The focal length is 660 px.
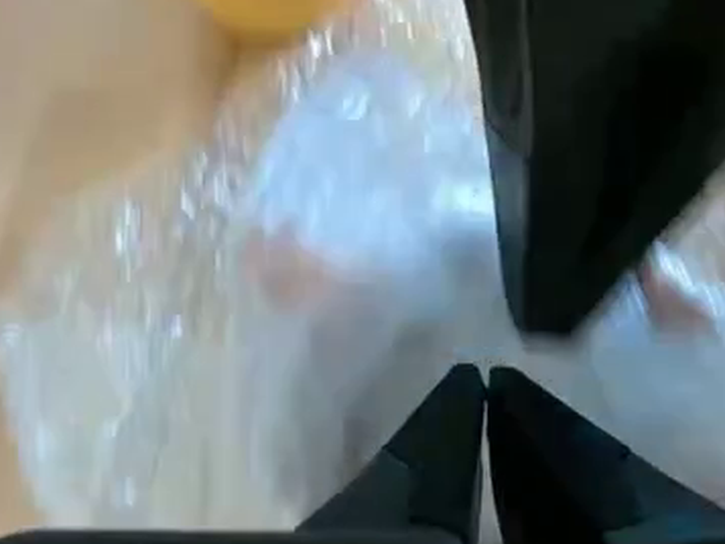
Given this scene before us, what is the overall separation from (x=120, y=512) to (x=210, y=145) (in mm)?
111

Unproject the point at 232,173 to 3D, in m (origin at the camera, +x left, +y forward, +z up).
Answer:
(0.039, 0.211, 0.030)

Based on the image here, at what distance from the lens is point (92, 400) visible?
0.20 metres

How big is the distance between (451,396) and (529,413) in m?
0.01

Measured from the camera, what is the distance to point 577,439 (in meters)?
0.07

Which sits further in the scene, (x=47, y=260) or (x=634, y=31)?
(x=47, y=260)

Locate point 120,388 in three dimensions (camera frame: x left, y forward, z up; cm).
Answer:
(6.7, 19.2, -3.3)

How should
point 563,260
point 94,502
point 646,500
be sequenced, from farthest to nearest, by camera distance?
point 94,502
point 563,260
point 646,500

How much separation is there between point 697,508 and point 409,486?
28 mm

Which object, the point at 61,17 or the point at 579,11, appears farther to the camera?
the point at 61,17

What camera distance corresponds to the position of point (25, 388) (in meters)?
0.20

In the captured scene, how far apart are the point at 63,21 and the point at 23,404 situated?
121mm

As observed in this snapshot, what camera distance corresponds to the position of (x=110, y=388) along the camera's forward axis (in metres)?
0.19

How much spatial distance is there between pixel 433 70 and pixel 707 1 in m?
0.15

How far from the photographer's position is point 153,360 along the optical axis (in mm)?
192

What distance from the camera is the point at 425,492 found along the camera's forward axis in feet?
0.21

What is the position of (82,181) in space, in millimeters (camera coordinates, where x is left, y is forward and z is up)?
(85, 215, 28)

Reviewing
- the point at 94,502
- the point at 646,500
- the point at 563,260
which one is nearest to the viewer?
the point at 646,500

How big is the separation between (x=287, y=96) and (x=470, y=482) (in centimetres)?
17.2

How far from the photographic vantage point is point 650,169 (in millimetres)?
83

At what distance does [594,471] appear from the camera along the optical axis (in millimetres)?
66

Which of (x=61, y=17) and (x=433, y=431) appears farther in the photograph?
(x=61, y=17)

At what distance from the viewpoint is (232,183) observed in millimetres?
210
